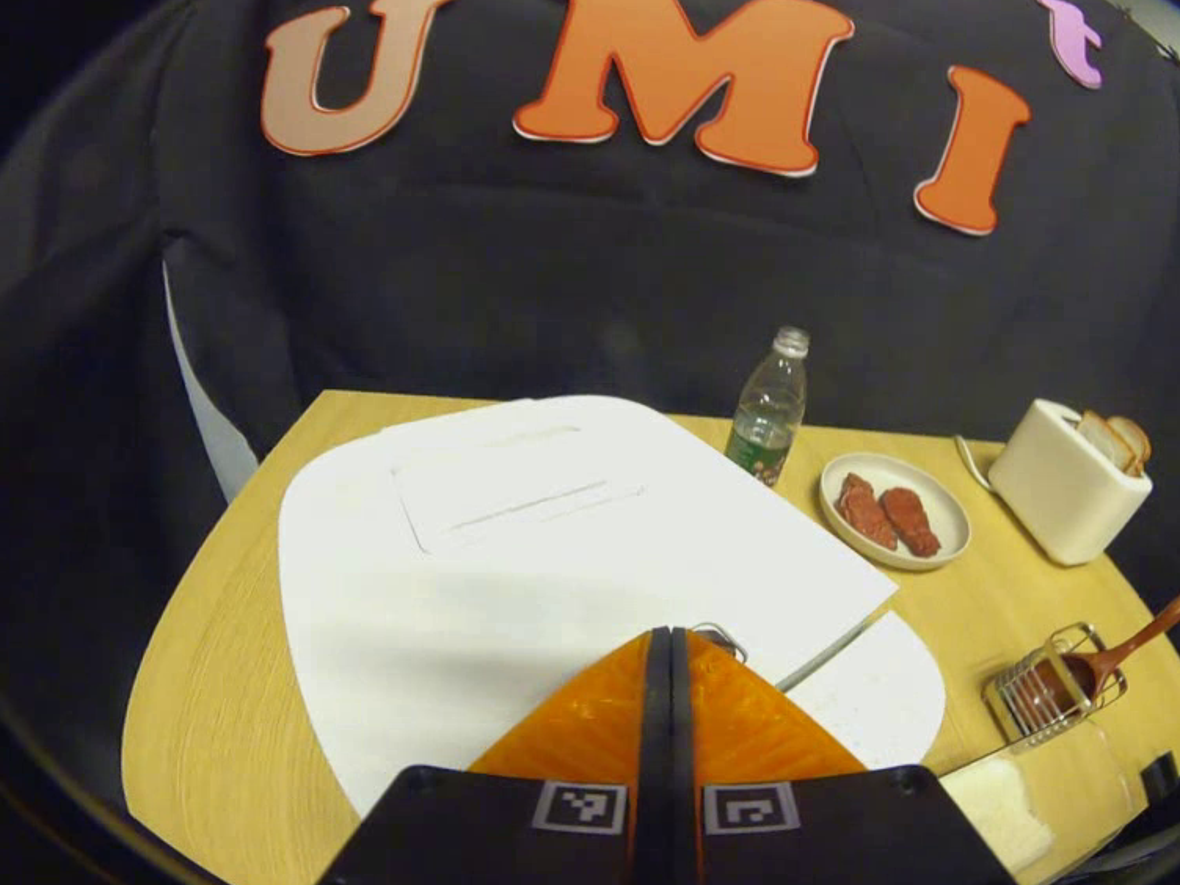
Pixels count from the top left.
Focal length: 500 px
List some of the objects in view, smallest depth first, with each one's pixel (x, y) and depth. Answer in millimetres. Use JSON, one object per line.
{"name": "clear plastic bottle", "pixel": [771, 408], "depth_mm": 413}
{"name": "white box", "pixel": [1074, 501], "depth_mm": 452}
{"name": "orange letter", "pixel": [959, 193], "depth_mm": 497}
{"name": "white plate", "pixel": [950, 521], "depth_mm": 515}

